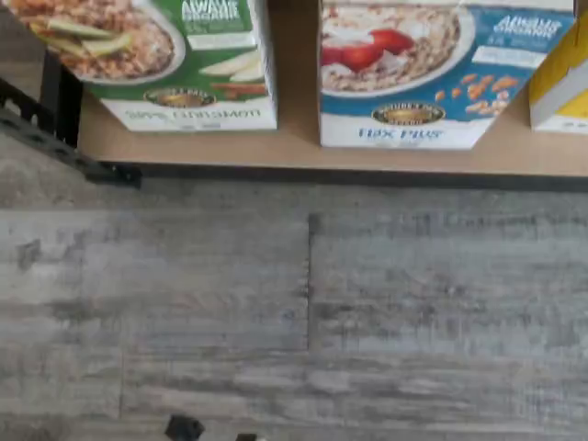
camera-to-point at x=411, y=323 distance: 20.7 inches
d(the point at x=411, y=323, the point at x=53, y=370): 13.7 inches
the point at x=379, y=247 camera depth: 21.1 inches
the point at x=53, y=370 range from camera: 21.2 inches
